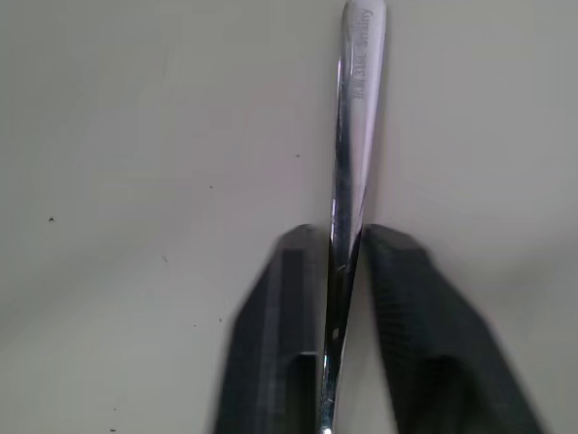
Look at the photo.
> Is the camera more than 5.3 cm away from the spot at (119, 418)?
Yes.
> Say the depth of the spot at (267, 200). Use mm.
107 mm.
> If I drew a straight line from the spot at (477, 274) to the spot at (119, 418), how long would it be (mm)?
103 mm.
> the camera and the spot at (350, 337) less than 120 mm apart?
Yes.
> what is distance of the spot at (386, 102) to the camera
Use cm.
10 cm.
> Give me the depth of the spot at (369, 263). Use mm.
82 mm.
